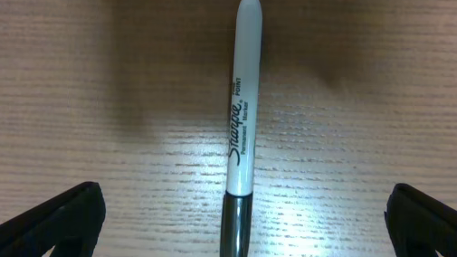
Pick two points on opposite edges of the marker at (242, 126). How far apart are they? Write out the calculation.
Physical size ≈ 1.1 cm
Opposite edges: (230, 126), (255, 128)
Apparent size = √((255 − 230)² + (128 − 126)²) = 25 px
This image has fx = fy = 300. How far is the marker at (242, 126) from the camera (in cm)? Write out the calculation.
Depth = focal length × physical size / apparent size = 300 × 1.1 / 25 = 13.2 cm
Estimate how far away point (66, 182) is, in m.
0.146
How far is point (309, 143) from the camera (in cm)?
14.1
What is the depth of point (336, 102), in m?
0.137
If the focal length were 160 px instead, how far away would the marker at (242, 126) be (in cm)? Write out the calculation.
Depth = focal length × physical size / apparent size = 160 × 1.1 / 25 = 7.0 cm
